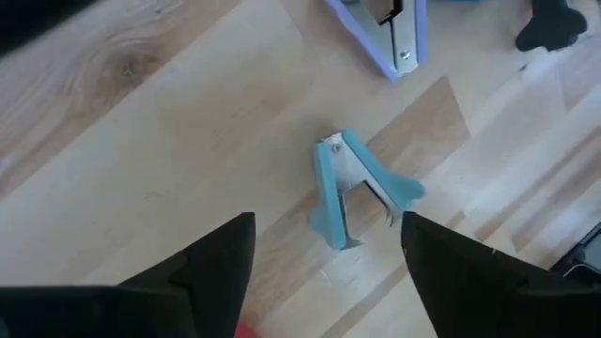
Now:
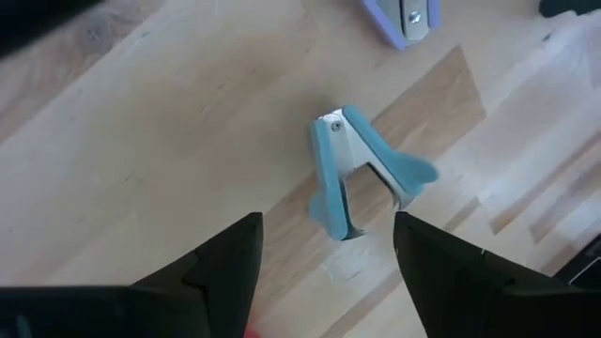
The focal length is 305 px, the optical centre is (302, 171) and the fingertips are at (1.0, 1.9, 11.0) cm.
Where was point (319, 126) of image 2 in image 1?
[321, 148]
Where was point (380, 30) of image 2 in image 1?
[376, 65]
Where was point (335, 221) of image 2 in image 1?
[334, 232]
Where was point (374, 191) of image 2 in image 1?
[368, 205]
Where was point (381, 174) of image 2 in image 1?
[376, 190]
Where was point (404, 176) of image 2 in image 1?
[395, 192]
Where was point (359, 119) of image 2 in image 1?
[356, 142]
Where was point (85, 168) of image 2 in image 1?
[113, 185]
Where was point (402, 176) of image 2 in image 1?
[394, 192]
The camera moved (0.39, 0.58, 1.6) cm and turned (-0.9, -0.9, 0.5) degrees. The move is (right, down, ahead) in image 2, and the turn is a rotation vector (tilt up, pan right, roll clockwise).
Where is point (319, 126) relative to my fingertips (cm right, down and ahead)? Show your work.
Same point in image 1: (321, 148)
Lens distortion: small
Corrected for the turn = (321, 148) rotated by (0.9, 0.9, -0.5) degrees = (326, 143)
Shift in y = 143 - 126 = 17 px
Pixels from centre = 143 - 171 = -28 px
Depth = (focal length * move down - pixels from centre * move ahead) / shift = (305 * 0.58 - (-28) * 1.6) / 17 = (176.9 - (-44.8)) / 17 = 221.7 / 17 = 13.0 cm
Right of the camera = (x - centre x) * depth / focal length = (319 - 302) * 13.0 / 305 = 0.7 cm
Down from the camera = (y - centre y) * depth / focal length = (126 - 171) * 13.0 / 305 = -1.9 cm
Offset = (right, down, depth) - fingertips = (0.7, -1.9, 13.0) - (1.0, 1.9, 11.0) = (-0.3, -3.8, 2.0) cm
If I closed now, would that point be between the fingertips? no
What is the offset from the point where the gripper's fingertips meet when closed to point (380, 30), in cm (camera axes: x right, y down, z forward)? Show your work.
Same point in image 1: (376, 65)
Lens distortion: small
Corrected for the turn = (376, 65) rotated by (0.9, 0.9, -0.5) degrees = (381, 58)
Shift in y = 58 - 30 = 28 px
Pixels from centre = 58 - 171 = -113 px
Depth = (focal length * move down - pixels from centre * move ahead) / shift = (305 * 0.58 - (-113) * 1.6) / 28 = (176.9 - (-180.8)) / 28 = 357.7 / 28 = 12.8 cm
Right of the camera = (x - centre x) * depth / focal length = (380 - 302) * 12.8 / 305 = 3.3 cm
Down from the camera = (y - centre y) * depth / focal length = (30 - 171) * 12.8 / 305 = -5.9 cm
Offset = (right, down, depth) - fingertips = (3.3, -5.9, 12.8) - (1.0, 1.9, 11.0) = (2.3, -7.8, 1.8) cm
If I closed now, would that point be between the fingertips? no
